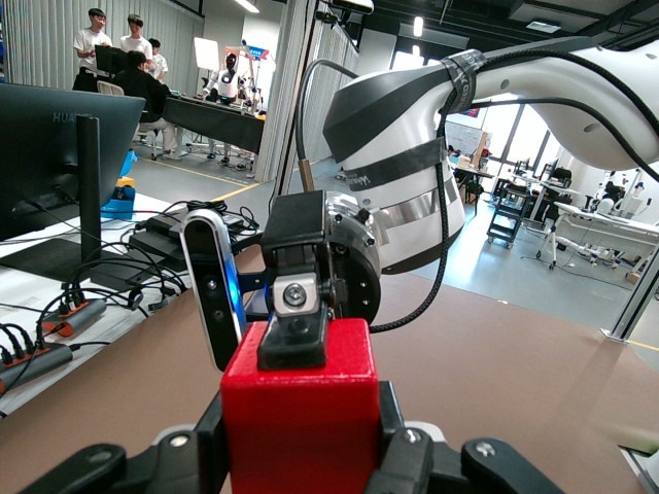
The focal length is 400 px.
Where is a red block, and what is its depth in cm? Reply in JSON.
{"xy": [303, 434], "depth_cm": 12.9}
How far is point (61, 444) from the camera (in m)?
0.50
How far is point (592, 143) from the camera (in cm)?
38.9
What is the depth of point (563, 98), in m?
0.37
